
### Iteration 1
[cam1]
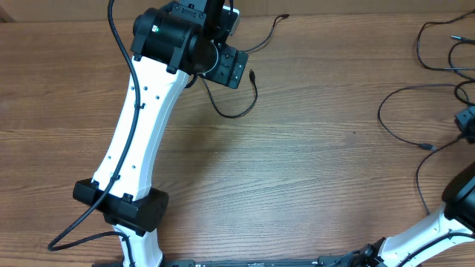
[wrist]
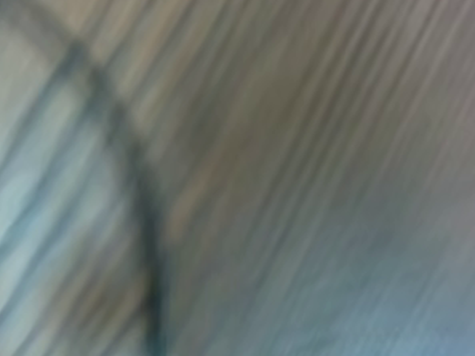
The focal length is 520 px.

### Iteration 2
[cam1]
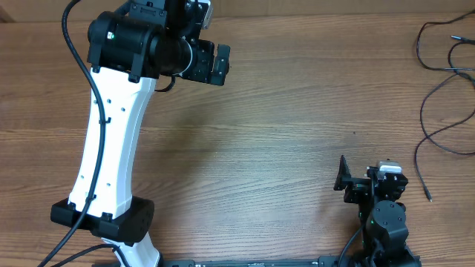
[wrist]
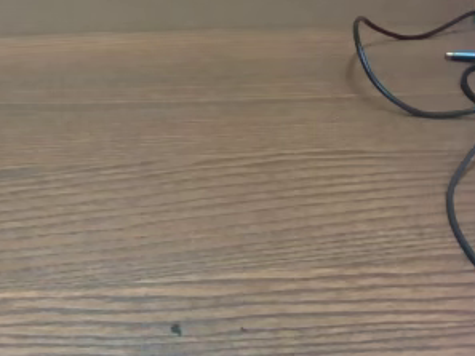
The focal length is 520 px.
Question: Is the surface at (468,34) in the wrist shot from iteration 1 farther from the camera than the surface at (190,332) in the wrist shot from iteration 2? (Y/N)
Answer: N

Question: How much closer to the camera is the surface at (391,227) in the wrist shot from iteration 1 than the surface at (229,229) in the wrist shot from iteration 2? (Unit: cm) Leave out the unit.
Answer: 18.4

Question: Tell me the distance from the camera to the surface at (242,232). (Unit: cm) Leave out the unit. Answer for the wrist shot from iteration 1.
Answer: 15.7

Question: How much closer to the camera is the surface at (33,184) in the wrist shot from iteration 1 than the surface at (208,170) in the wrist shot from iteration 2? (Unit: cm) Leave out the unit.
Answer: 25.2

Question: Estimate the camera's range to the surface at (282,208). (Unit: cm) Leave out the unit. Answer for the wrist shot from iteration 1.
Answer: 15.9

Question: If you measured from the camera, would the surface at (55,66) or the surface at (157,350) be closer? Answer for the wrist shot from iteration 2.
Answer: surface at (157,350)

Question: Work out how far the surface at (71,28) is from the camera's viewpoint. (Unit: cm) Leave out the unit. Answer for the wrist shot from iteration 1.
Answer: 14.6

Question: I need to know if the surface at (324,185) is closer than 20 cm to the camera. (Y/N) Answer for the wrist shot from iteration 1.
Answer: Y

